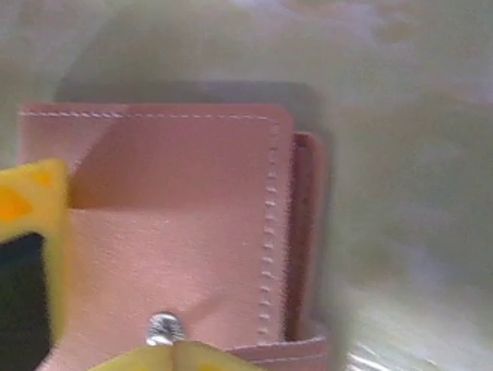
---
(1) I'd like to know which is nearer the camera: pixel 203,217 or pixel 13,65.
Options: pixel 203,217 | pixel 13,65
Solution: pixel 203,217
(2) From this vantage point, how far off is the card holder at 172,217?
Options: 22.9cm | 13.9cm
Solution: 13.9cm
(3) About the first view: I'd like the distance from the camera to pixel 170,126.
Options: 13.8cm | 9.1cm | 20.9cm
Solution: 13.8cm
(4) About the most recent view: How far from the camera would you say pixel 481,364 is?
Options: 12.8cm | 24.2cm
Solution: 12.8cm
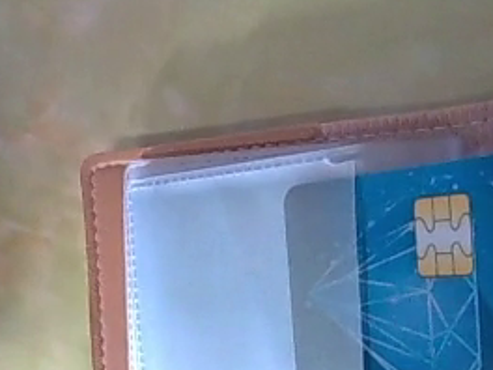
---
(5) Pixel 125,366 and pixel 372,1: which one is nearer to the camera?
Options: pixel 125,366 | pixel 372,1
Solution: pixel 372,1
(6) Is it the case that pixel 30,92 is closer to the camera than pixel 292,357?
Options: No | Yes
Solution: No
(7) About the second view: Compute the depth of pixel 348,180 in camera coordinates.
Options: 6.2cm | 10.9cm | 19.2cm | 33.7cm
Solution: 10.9cm
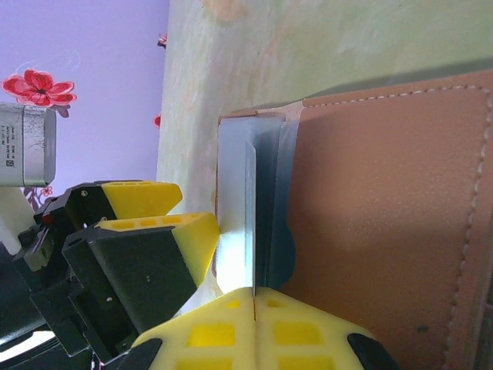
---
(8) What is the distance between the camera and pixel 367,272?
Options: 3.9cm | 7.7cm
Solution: 7.7cm
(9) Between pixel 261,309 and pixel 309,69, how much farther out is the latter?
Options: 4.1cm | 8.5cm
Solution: 4.1cm
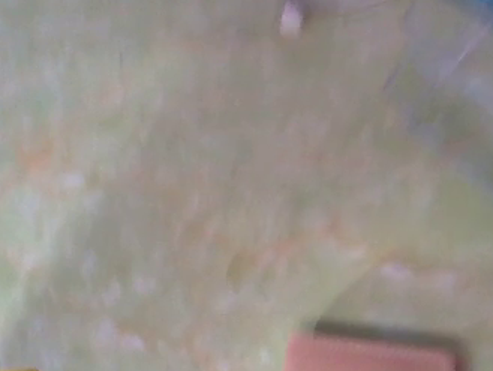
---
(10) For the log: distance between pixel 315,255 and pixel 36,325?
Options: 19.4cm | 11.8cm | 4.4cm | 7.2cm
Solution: 19.4cm
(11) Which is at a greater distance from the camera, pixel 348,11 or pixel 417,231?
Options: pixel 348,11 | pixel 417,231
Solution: pixel 348,11
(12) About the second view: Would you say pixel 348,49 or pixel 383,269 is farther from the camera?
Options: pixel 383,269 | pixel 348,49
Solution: pixel 348,49
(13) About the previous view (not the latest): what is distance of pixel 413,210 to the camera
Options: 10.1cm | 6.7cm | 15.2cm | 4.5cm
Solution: 6.7cm
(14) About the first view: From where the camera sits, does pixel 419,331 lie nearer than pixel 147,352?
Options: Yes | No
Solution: No
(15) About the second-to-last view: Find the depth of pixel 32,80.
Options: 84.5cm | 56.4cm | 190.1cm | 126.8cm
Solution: 56.4cm
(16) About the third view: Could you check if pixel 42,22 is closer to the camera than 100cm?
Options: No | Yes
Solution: Yes
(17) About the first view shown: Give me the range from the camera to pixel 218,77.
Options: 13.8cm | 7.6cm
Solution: 13.8cm
